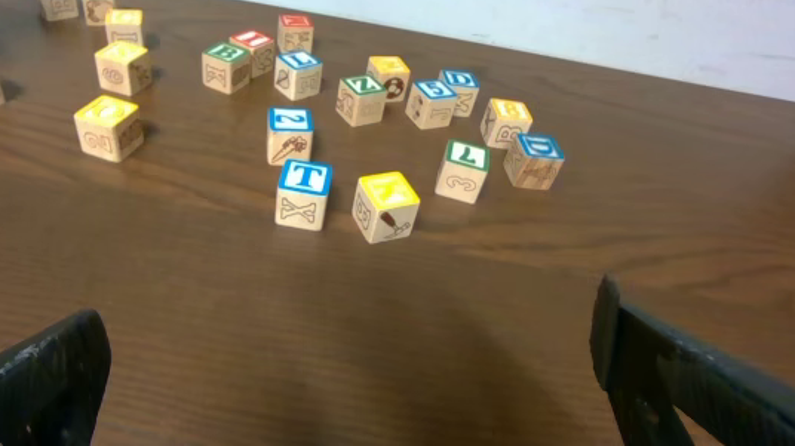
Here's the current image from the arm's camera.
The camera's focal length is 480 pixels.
Jaw opening for the yellow cube at [384, 200] in m?
Answer: 0.040 m
